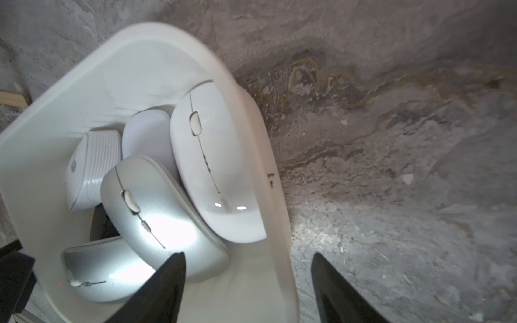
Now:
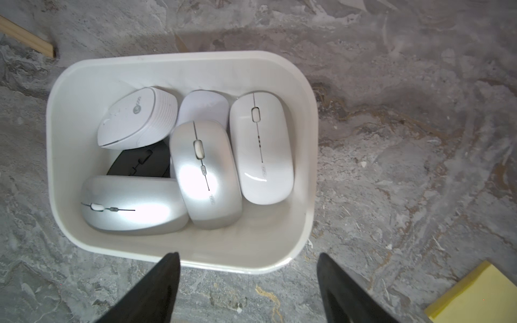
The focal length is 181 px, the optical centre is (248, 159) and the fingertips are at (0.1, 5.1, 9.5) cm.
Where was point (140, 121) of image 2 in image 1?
[79, 179]
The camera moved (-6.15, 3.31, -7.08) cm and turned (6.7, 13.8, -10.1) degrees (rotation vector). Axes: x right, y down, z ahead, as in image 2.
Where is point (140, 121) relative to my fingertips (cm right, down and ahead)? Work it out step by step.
Same point in image 1: (79, 179)
Lens distortion: small
Without the rotation = (79, 179) rotated by (-6.7, -13.8, 10.1) degrees = (-36, 166)
Disparity in x = -36 − 140 = -176 px
Pixels from centre = -36 − 248 = -284 px
Depth = (focal length × move right − pixels from centre × move ahead) / disparity = (181 × (-6.15) − (-284) × (-7.08)) / (-176) = (-1113.15 − 2010.72) / (-176) = -3123.87 / (-176) = 17.7 cm
Right of the camera ≈ -10.6 cm
Down from the camera ≈ -3.4 cm
Offset = (right, down, depth) − fingertips = (-10.6, -3.4, 17.7) − (0.1, 5.1, 9.5) = (-10.7, -8.5, 8.2) cm
If I closed now, would that point be between the fingertips? no
